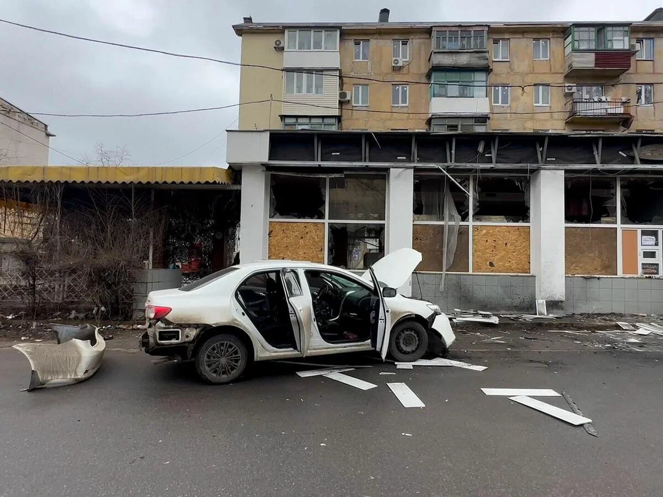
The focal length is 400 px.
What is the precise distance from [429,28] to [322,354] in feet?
94.9

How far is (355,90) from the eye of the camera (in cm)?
2880

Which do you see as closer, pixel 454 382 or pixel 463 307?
pixel 454 382

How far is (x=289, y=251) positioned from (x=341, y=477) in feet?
28.6

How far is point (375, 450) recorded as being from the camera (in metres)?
3.31

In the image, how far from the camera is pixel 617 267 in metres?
11.0

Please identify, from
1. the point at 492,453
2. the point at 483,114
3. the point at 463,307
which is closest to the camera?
the point at 492,453

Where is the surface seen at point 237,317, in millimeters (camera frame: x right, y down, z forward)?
(-1191, 882, 5051)

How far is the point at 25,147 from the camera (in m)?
26.7

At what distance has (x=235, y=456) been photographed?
3205 mm

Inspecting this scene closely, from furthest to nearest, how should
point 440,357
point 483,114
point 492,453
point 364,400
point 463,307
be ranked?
point 483,114
point 463,307
point 440,357
point 364,400
point 492,453

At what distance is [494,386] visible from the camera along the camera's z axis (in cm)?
507

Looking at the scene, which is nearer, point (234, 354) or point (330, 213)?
point (234, 354)

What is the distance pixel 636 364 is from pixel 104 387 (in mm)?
7736

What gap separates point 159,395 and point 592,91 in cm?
3240

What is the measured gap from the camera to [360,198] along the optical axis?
1179 cm

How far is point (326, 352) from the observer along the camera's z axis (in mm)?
5488

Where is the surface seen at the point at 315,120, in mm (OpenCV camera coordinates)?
(-1116, -8799, 27203)

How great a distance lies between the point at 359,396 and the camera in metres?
4.64

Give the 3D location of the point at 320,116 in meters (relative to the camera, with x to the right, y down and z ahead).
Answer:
(-0.77, -8.98, 27.08)

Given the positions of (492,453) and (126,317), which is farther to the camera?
(126,317)

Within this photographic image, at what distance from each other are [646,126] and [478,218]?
79.9ft

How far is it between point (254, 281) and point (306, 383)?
1.57m
